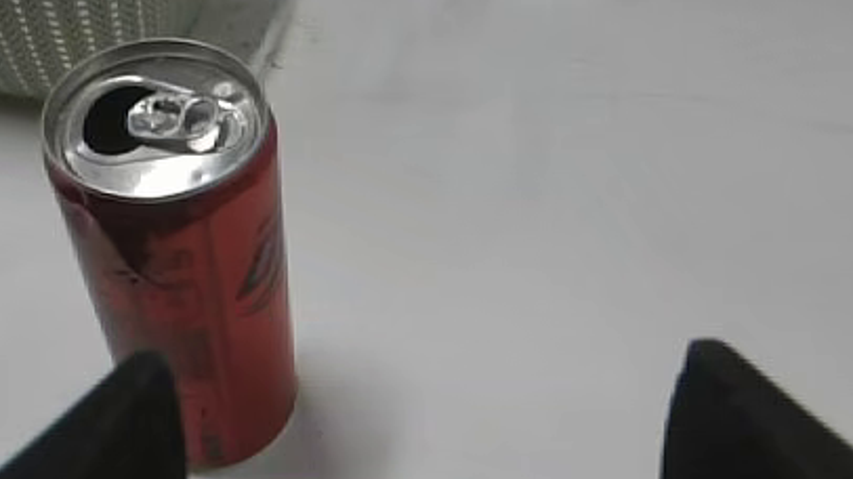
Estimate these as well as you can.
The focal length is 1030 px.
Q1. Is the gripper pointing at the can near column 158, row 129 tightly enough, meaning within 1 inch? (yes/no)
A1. no

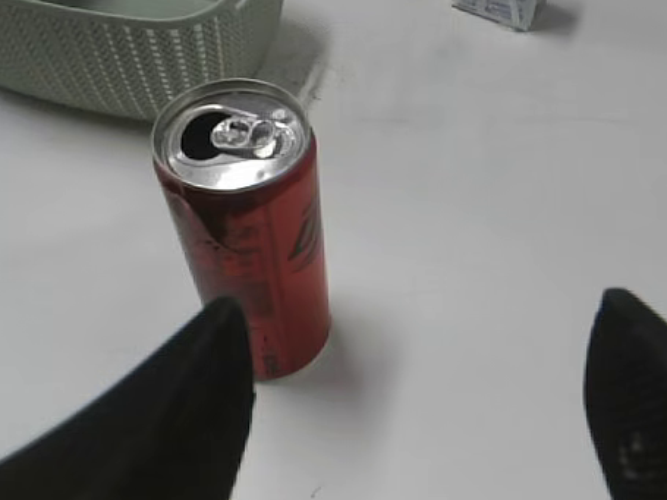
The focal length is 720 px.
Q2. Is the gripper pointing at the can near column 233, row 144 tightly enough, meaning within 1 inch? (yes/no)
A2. no

